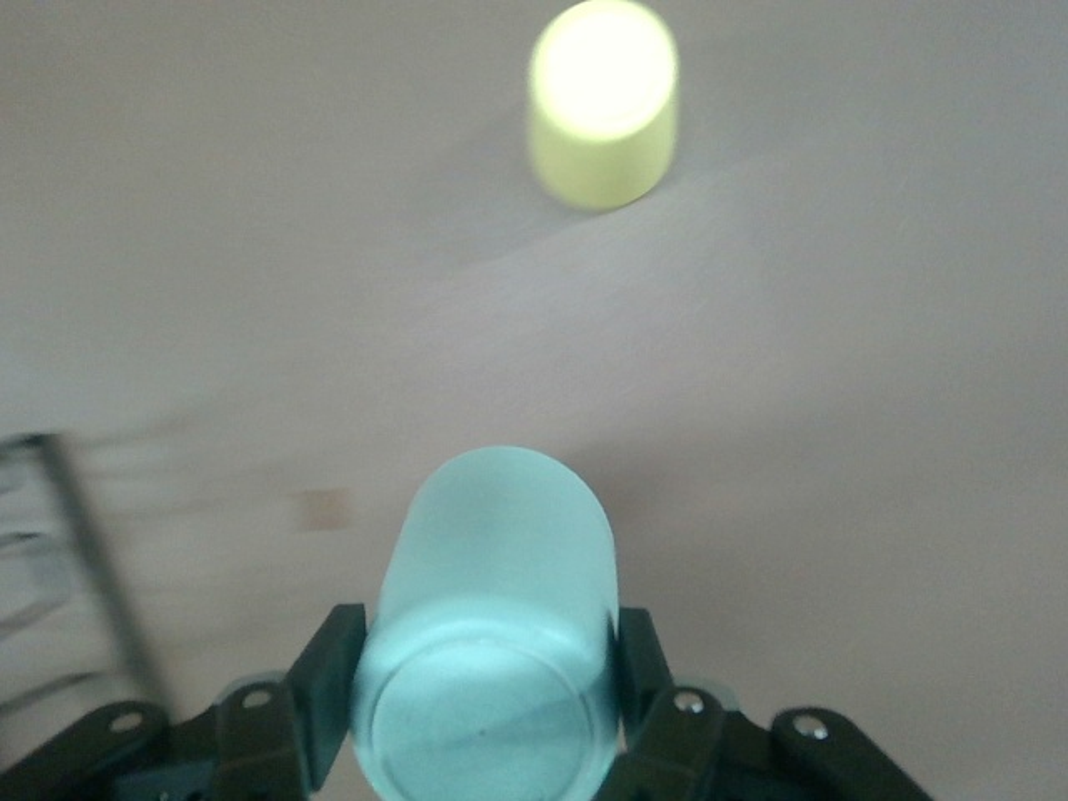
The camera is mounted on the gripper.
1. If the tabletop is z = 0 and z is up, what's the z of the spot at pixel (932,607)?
It's 0.000 meters up.
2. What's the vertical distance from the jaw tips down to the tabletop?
The drop is 0.191 meters.
